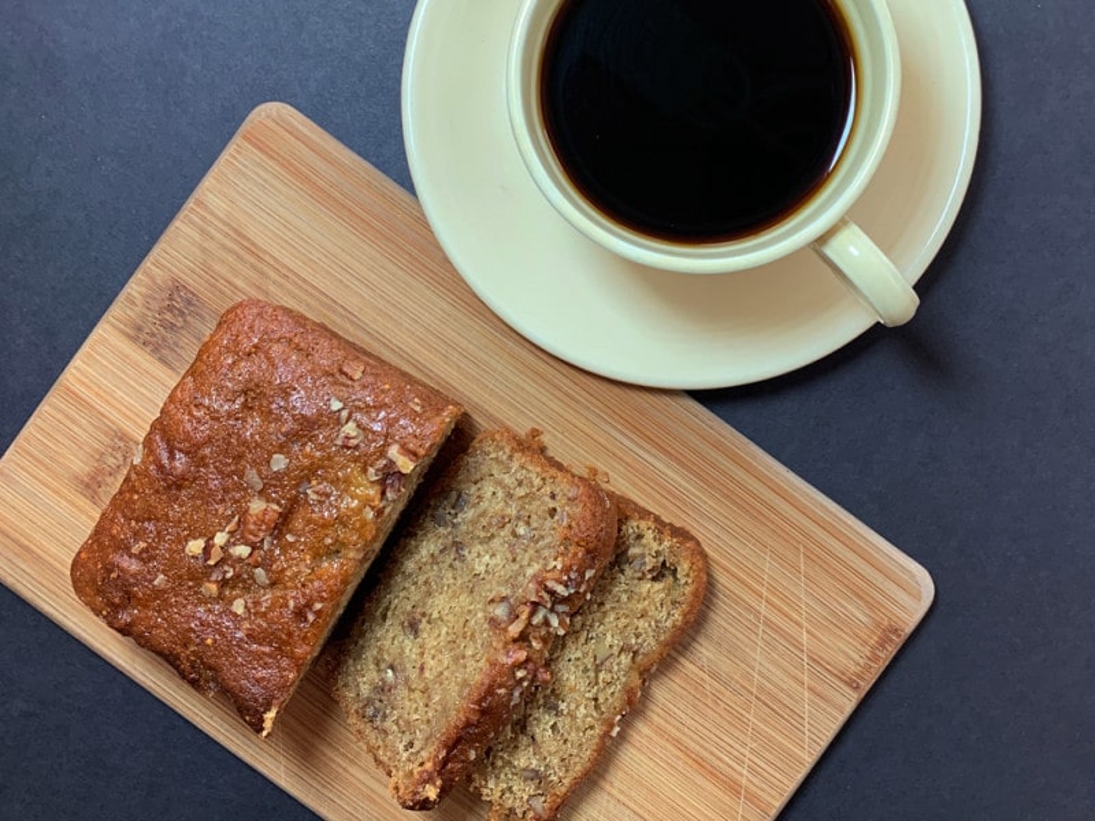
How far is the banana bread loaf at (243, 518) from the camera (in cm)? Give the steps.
Edges: (352, 342), (163, 660)
Physical span: about 10.1 cm
Apparent span = sqrt((352 - 163)^2 + (660 - 342)^2) = 370 px
Focal length: about 1000 px
Depth = focal length * physical span / apparent span = 1000 * 10.1 / 370 = 27.3 cm
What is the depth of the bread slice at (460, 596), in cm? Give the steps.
Edges: (600, 483), (398, 803)
Physical span: about 11.2 cm
Apparent span = sqrt((600 - 398)^2 + (803 - 483)^2) = 378 px
Depth = focal length * physical span / apparent span = 1000 * 11.2 / 378 = 29.6 cm
